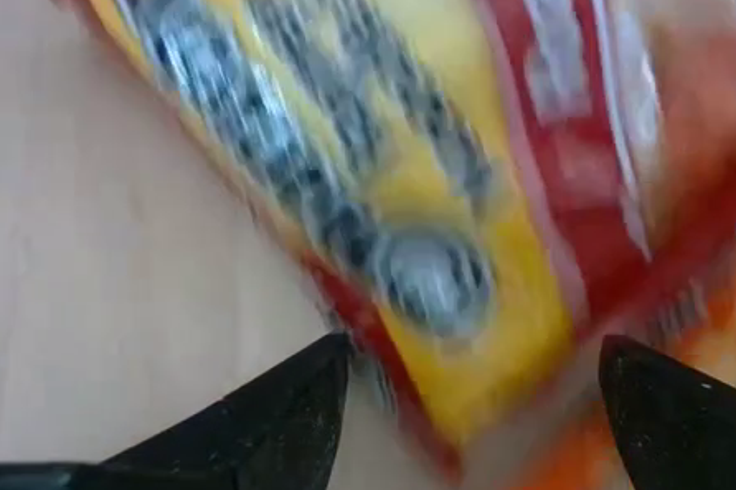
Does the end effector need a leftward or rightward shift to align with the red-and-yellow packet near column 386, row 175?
left

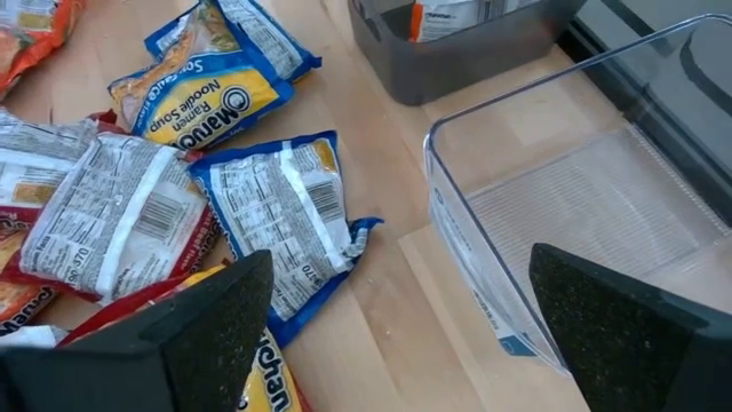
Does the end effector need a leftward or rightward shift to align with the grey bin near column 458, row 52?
right

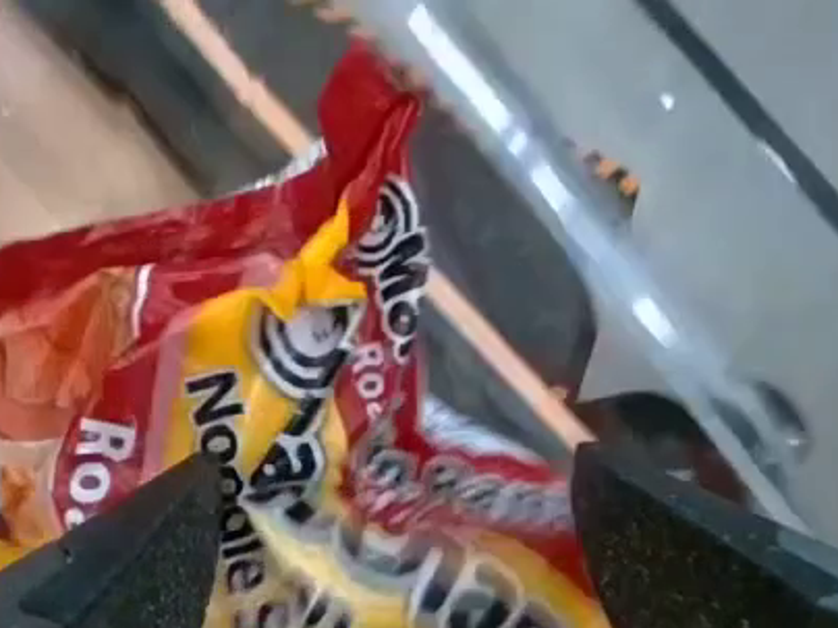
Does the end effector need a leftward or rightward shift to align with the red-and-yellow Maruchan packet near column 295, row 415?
left

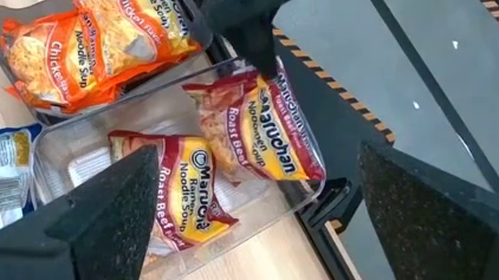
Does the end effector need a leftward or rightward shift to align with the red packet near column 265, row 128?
right

